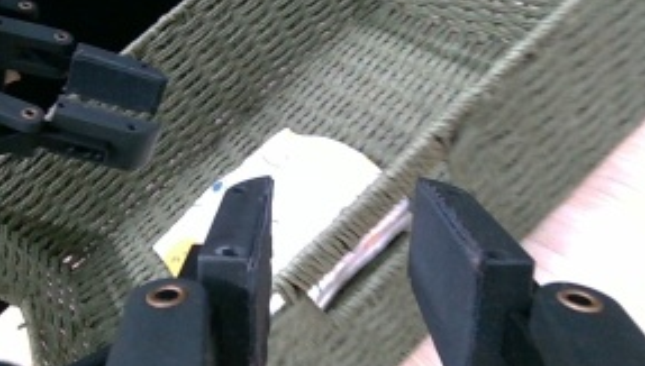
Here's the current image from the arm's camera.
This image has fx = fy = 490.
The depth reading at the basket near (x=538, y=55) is 20.8 cm.
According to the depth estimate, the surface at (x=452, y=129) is 19.8 cm from the camera.
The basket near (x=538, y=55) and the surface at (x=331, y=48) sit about 27.1 cm from each other.
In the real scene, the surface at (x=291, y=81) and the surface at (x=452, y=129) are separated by 27.3 cm, point to point.
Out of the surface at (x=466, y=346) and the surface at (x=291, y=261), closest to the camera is the surface at (x=466, y=346).
